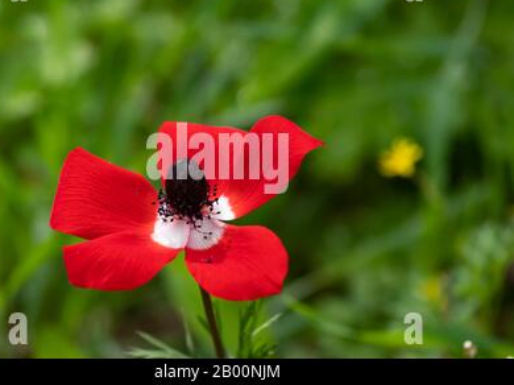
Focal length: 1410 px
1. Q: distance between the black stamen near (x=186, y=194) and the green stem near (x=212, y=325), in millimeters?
They're about 29 millimeters apart.
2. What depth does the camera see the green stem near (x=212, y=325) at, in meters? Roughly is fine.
Estimated at 0.29 meters.
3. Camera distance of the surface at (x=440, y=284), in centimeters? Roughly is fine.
I'd estimate 40 centimeters.
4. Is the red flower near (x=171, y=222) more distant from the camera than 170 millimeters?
Yes
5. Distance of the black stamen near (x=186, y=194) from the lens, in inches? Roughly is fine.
It's about 12 inches away.
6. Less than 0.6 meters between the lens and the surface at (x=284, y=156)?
Yes
